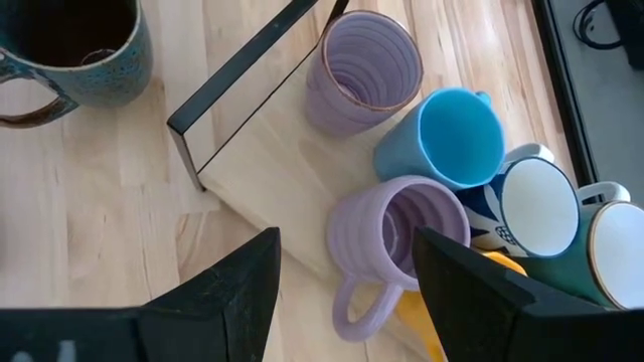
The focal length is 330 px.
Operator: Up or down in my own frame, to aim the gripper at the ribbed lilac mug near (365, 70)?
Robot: Up.
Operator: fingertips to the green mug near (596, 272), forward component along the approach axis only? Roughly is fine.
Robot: Approximately 5 inches.
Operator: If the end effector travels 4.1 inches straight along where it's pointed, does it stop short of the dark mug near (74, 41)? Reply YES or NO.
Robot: YES.
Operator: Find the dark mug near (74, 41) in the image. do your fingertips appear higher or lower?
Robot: Lower.
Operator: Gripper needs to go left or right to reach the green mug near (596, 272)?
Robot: Right.
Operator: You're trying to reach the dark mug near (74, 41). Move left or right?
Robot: Left.
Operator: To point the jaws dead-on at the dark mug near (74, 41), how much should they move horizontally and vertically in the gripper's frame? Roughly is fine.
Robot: Left: 10 inches; up: 3 inches.
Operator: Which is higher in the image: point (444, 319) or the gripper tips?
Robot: The gripper tips.
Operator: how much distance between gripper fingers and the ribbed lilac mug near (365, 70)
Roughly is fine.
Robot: Approximately 9 inches.
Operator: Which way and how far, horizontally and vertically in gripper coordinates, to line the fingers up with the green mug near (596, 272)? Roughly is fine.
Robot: Right: 8 inches; down: 4 inches.
